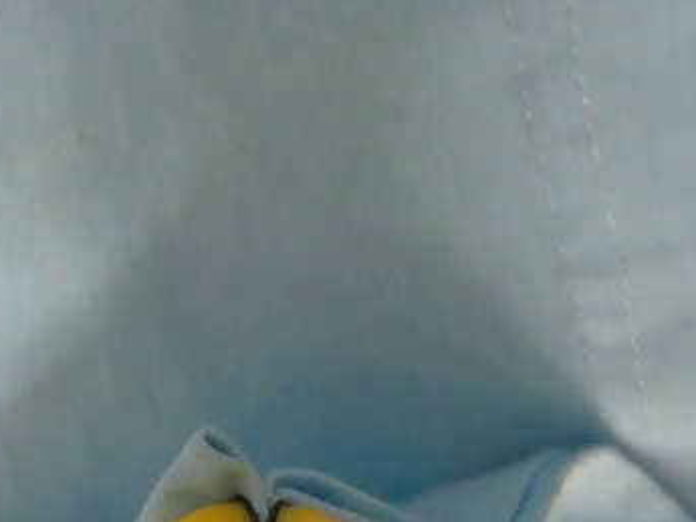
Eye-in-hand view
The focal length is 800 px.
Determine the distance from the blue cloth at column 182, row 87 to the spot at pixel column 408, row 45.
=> Around 1.2 inches.
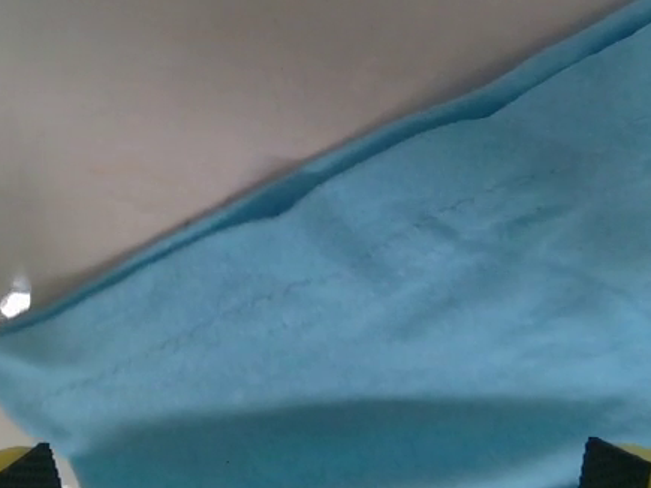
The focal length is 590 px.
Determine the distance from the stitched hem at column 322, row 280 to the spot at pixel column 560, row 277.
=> Around 1.8 inches.
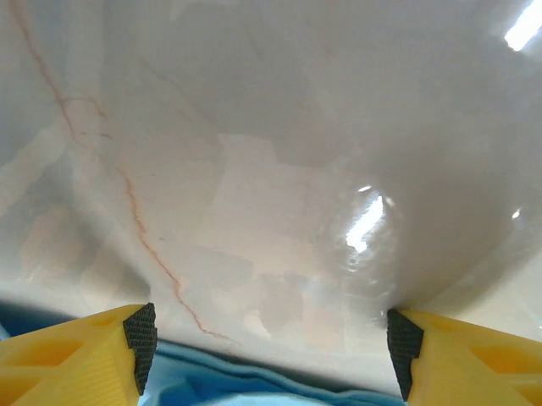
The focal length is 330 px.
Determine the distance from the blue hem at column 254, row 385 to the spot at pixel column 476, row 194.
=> Around 4.0 inches.
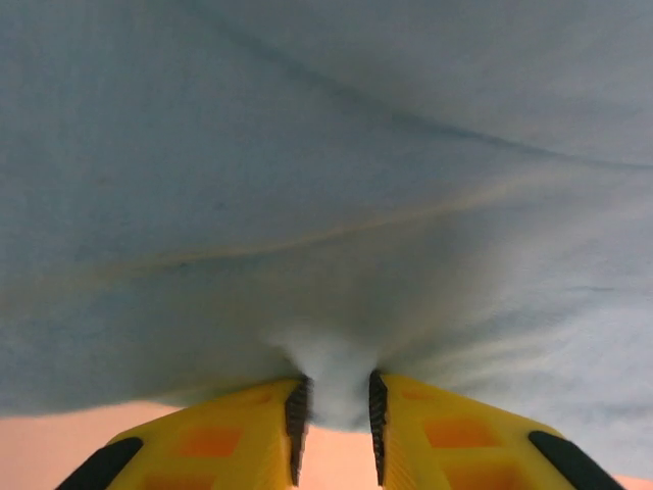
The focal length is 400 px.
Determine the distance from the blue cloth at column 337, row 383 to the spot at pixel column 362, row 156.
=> Around 2.0 inches.
